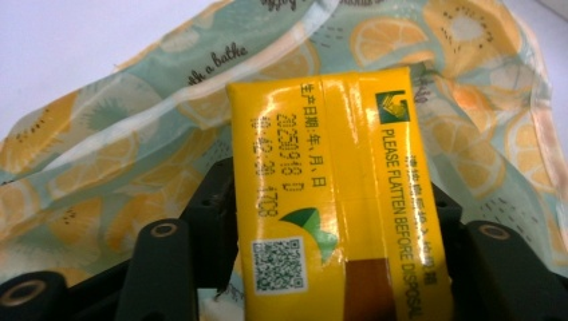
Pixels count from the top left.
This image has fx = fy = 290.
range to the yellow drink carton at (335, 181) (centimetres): 5.7
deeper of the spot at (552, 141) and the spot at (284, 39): spot at (552, 141)
